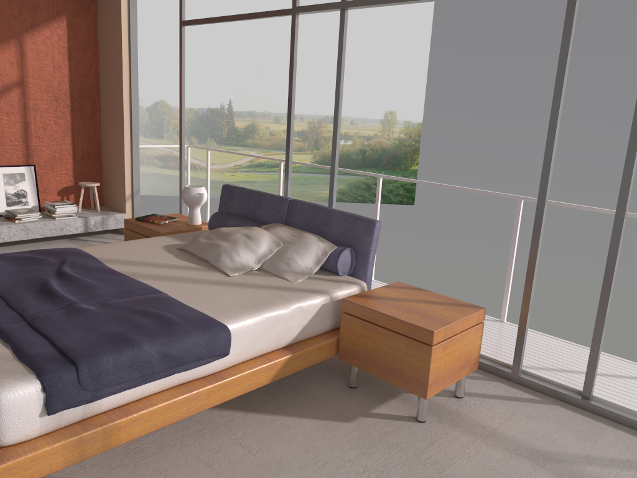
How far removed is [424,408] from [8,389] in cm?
200

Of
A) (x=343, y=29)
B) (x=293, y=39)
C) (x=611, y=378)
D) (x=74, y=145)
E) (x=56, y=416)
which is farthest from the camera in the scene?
(x=74, y=145)

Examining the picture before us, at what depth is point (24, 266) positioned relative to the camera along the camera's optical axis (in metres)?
3.36

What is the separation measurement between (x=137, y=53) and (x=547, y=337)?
17.2ft

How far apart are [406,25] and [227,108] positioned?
8.18 meters

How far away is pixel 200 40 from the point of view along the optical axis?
22072 millimetres

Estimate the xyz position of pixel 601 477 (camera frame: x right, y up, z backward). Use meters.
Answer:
(1.36, -1.14, -2.65)

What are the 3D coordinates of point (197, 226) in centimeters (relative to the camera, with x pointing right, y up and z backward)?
(-107, 11, -487)

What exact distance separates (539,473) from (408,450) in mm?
621

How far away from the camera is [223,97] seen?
893 inches

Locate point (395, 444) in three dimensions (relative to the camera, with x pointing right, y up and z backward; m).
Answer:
(0.39, -1.05, -2.81)

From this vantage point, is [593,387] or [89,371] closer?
[89,371]

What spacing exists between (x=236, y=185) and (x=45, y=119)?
17.3 meters

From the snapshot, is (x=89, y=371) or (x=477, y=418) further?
(x=477, y=418)

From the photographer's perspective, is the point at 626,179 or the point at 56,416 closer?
the point at 56,416

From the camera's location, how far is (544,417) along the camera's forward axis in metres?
3.15

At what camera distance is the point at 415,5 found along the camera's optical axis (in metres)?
22.7

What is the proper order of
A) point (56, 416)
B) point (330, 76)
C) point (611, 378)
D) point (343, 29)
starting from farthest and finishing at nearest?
point (330, 76) → point (343, 29) → point (611, 378) → point (56, 416)

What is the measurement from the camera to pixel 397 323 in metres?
2.97

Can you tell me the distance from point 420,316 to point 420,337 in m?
0.16

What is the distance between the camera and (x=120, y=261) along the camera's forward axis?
3.69 metres

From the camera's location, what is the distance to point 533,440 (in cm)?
291

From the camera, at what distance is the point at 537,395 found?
3395 mm
